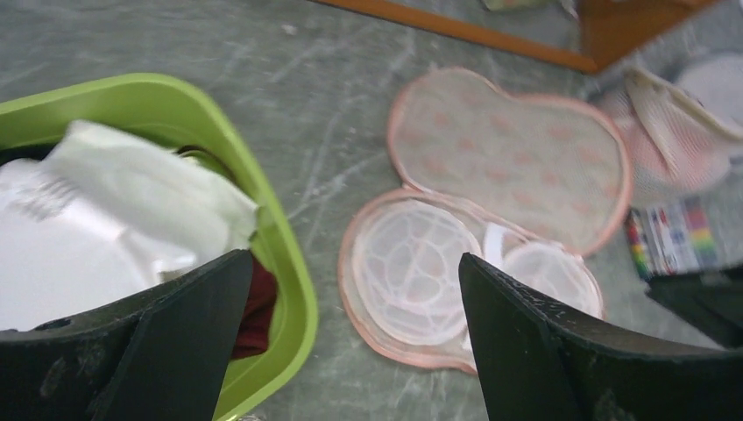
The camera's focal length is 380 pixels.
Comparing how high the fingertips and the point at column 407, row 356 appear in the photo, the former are higher.
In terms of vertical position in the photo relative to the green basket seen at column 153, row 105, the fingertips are further down.
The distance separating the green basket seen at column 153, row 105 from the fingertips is 10.8in.
